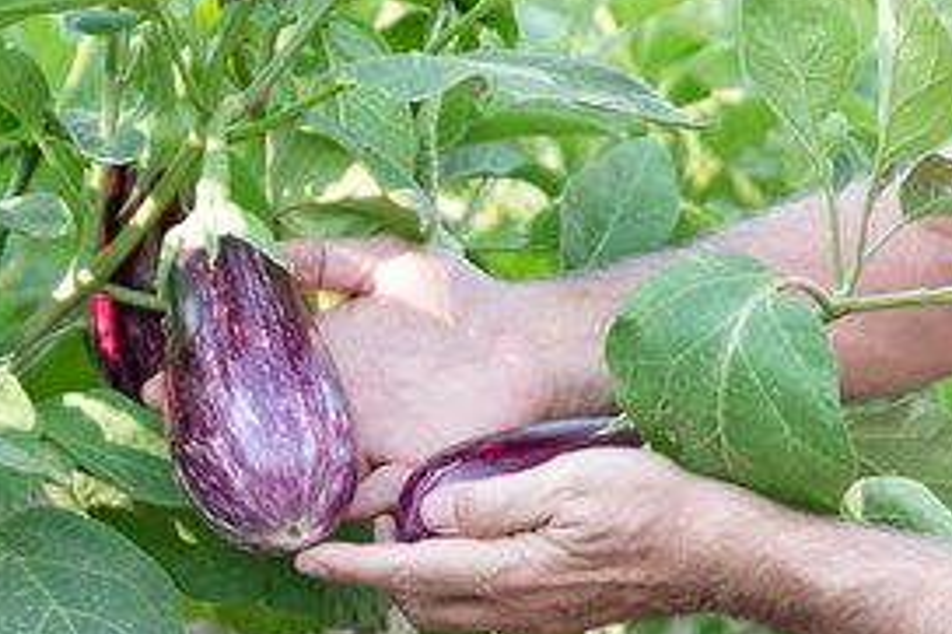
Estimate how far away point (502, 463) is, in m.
2.10
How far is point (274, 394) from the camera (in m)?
1.98
